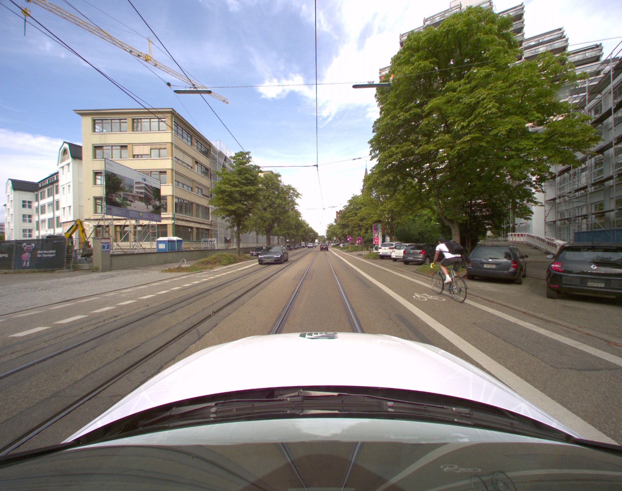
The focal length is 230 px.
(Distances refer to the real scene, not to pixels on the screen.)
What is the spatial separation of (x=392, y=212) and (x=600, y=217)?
16.6 metres

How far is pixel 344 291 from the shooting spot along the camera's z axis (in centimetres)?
730

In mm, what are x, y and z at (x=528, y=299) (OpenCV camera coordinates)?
(5741, 1466, 6260)

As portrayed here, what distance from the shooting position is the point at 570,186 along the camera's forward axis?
2154cm

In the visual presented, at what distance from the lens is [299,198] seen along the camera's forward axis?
36433 millimetres

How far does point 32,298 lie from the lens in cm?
739

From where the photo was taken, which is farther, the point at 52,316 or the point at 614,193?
the point at 614,193

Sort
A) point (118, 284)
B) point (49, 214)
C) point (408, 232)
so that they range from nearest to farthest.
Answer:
point (118, 284) → point (408, 232) → point (49, 214)

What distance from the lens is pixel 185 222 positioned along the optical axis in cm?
3752

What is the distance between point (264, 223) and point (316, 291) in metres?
28.0

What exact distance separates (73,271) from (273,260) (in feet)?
38.9

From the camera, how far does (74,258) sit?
14.2 metres

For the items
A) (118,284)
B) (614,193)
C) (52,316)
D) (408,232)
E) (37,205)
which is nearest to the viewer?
(52,316)

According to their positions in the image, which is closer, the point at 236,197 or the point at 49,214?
the point at 236,197

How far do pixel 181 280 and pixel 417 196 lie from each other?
633 inches

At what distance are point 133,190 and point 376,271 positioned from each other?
1756 cm

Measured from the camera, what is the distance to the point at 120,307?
5854mm

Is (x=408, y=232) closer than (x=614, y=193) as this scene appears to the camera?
No

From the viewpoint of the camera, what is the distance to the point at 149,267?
16.5 meters

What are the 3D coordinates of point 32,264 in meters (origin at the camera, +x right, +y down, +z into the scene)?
(-16.66, 1.20, 13.71)

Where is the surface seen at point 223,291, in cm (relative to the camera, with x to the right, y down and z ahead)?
(-299, 153, 760)

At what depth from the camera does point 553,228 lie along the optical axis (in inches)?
873

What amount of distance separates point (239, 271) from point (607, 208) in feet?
80.2
